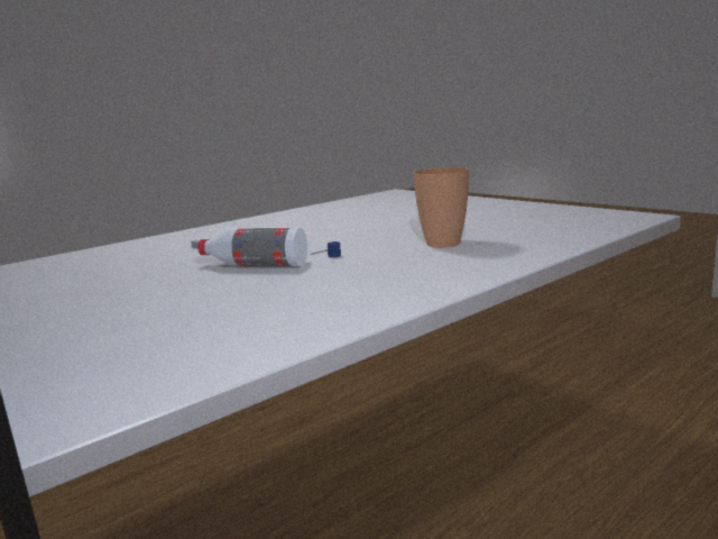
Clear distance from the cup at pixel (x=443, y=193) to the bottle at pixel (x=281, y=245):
213 millimeters
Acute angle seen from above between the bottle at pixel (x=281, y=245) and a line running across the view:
15°
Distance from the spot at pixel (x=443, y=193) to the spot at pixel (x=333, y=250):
221 millimeters
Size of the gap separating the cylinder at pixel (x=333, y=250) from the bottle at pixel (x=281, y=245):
38 millimeters
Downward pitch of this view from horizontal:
16°
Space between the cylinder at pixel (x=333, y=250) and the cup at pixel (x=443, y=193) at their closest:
155 millimeters
